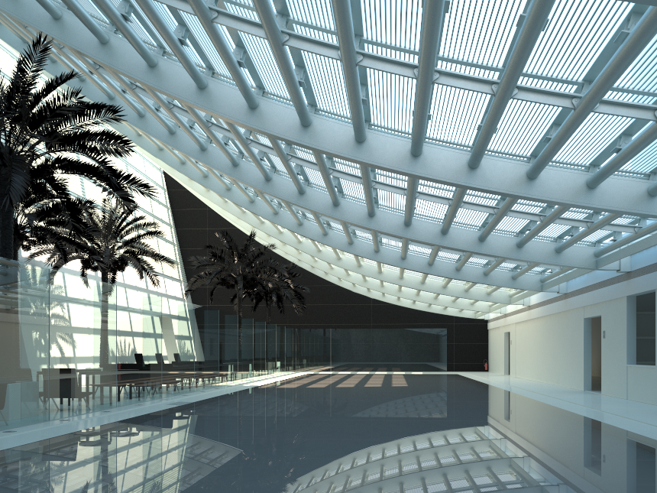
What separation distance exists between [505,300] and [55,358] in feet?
69.3

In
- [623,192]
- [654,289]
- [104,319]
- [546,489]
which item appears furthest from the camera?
[654,289]

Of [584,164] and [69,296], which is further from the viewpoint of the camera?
[69,296]

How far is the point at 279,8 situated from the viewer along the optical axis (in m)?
8.63

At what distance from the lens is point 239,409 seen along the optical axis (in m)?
14.2

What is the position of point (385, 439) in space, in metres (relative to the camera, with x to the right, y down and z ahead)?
(0.81, 2.73, 9.20)

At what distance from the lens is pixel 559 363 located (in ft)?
76.8

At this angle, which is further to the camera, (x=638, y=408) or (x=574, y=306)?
(x=574, y=306)

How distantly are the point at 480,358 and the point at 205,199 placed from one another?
1895 cm

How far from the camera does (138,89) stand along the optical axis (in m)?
15.4

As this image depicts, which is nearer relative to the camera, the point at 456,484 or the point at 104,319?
the point at 456,484

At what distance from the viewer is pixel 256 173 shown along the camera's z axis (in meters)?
17.9

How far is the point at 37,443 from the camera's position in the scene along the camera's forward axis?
28.7 feet

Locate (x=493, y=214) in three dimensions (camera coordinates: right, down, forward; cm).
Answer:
(383, -72, 1571)

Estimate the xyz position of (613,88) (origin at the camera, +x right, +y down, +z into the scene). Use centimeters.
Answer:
(338, -184, 825)

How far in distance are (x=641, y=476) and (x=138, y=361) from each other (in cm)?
1185

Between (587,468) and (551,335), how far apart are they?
1876 cm

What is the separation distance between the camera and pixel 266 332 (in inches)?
1231

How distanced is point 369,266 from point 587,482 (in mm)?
23514

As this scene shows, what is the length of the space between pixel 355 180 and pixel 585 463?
8720 millimetres

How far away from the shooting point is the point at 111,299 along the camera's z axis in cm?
1418

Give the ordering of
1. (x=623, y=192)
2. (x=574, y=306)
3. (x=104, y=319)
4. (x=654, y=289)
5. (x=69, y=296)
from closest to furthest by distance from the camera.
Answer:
(x=623, y=192) → (x=69, y=296) → (x=104, y=319) → (x=654, y=289) → (x=574, y=306)

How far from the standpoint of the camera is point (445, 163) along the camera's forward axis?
1129cm
